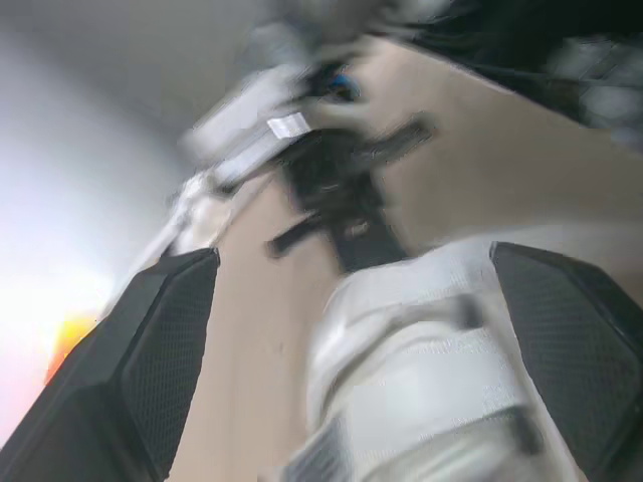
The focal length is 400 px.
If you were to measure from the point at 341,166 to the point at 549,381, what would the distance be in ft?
0.466

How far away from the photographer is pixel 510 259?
3.76 inches

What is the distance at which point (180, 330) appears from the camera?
7.6 cm

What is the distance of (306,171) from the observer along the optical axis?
0.201 metres

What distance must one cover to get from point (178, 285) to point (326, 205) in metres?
0.138

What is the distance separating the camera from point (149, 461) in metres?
0.064

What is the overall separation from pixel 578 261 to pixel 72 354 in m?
0.093

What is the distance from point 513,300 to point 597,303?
1.12 inches

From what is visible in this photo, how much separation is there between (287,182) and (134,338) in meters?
0.149

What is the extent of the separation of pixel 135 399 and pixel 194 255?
3.7 centimetres

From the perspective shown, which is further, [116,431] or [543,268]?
[543,268]

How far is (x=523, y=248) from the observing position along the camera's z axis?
0.094 m

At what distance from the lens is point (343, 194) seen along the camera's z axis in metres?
0.206

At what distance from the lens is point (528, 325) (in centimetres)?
8.8

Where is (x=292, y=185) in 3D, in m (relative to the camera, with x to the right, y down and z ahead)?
(-0.015, -0.028, 0.202)

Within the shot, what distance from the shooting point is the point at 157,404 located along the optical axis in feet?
0.215

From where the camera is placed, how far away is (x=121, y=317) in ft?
0.213

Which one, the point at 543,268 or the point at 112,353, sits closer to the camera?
the point at 112,353

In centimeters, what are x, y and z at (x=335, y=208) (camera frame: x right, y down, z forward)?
(0.6, -1.7, 21.0)

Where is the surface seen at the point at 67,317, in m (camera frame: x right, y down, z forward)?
(-0.434, 0.132, 0.666)
